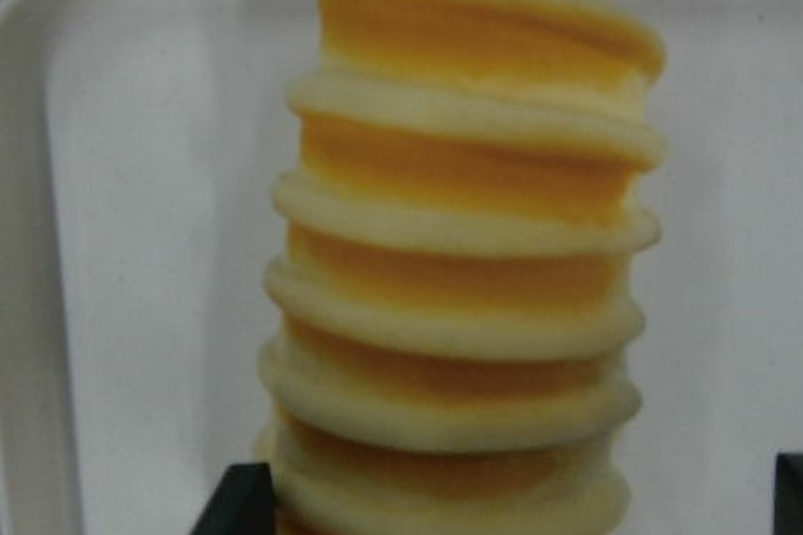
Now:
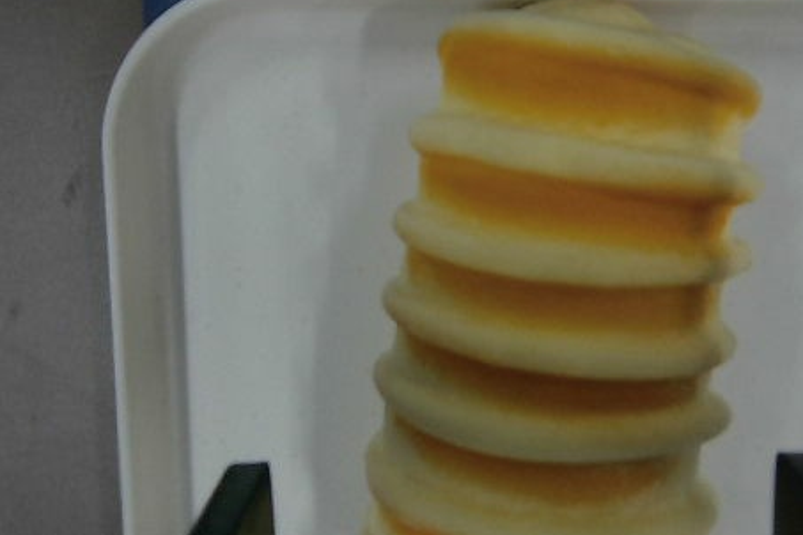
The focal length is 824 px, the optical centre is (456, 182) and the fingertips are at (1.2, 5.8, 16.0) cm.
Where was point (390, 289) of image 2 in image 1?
[271, 270]
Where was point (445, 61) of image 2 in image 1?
[323, 14]
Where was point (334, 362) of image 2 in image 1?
[223, 355]
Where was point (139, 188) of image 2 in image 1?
[3, 173]
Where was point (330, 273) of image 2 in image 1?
[215, 259]
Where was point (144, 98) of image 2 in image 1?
[4, 73]
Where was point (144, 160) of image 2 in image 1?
[9, 142]
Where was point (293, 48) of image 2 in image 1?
[168, 16]
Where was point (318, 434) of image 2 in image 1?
[212, 435]
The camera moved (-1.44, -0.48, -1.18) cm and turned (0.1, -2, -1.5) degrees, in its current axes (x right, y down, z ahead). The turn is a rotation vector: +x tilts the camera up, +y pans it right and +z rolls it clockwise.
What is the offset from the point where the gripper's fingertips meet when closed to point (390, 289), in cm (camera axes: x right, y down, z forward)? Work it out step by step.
Match in image 1: (271, 270)
Lens distortion: small
With the camera's turn undone = (271, 270) rotated by (-0.1, 2, 1.5) degrees = (299, 266)
Disparity in x = 299 - 390 = -91 px
Pixels from centre = 299 - 456 = -157 px
Depth = (focal length * move right - pixels from centre * move ahead) / disparity = (824 * (-1.44) - (-157) * (-1.18)) / (-91) = (-1186.56 - 185.26) / (-91) = -1371.82 / (-91) = 15.1 cm
Right of the camera = (x - centre x) * depth / focal length = (390 - 456) * 15.1 / 824 = -1.2 cm
Down from the camera = (y - centre y) * depth / focal length = (289 - 182) * 15.1 / 824 = 2.0 cm
From the fingertips = (right, down, depth) - fingertips = (-1.2, 2.0, 15.1) - (1.2, 5.8, 16.0) = (-2.4, -3.8, -0.9) cm
Between the fingers? no
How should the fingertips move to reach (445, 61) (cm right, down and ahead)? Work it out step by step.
Match in image 1: (323, 14)
Lens distortion: small
With the camera's turn undone = (323, 14) rotated by (-0.1, 2, 1.5) degrees = (357, 13)
Disparity in x = 357 - 445 = -88 px
Pixels from centre = 357 - 456 = -99 px
Depth = (focal length * move right - pixels from centre * move ahead) / disparity = (824 * (-1.44) - (-99) * (-1.18)) / (-88) = (-1186.56 - 116.82) / (-88) = -1303.38 / (-88) = 14.8 cm
Right of the camera = (x - centre x) * depth / focal length = (445 - 456) * 14.8 / 824 = -0.2 cm
Down from the camera = (y - centre y) * depth / focal length = (61 - 182) * 14.8 / 824 = -2.2 cm
From the fingertips = (right, down, depth) - fingertips = (-0.2, -2.2, 14.8) - (1.2, 5.8, 16.0) = (-1.4, -8.0, -1.2) cm
Between the fingers? no
